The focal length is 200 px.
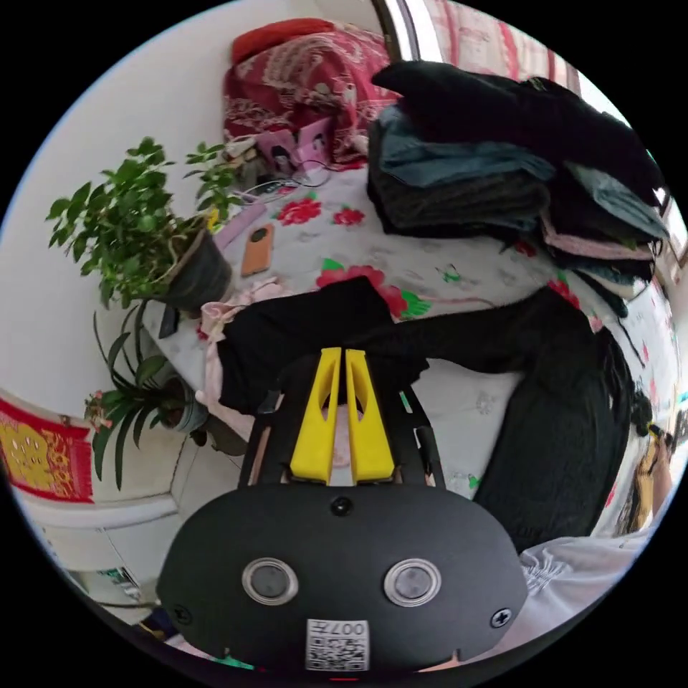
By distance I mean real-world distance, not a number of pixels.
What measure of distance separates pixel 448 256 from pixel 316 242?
0.976 ft

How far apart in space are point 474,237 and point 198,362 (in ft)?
2.261

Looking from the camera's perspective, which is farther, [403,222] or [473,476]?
[403,222]

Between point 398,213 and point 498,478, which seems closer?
point 498,478

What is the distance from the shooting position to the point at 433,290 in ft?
1.147

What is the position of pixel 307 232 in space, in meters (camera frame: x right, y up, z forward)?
(-0.094, 0.288, 0.445)

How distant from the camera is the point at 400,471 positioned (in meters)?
0.060

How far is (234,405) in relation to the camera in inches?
10.82

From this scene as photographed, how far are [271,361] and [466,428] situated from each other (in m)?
0.325

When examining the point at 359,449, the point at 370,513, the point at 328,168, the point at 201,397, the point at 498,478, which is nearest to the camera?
the point at 370,513

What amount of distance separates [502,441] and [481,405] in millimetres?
76

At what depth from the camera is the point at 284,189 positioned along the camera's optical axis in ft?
1.720

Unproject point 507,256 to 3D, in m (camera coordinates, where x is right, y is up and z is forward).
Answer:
(0.372, 0.213, 0.343)

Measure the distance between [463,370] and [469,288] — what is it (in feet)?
0.534

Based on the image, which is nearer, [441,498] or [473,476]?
[441,498]

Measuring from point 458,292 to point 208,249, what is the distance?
0.489 meters

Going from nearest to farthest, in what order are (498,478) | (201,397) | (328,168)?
1. (498,478)
2. (201,397)
3. (328,168)

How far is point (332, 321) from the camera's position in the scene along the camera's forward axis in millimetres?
305

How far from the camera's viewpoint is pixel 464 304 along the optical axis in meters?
0.332

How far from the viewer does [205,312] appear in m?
0.327

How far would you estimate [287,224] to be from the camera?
0.468 meters

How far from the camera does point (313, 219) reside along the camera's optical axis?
17.90 inches

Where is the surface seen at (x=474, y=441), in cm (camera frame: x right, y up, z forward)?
(20.9, -15.1, 26.8)
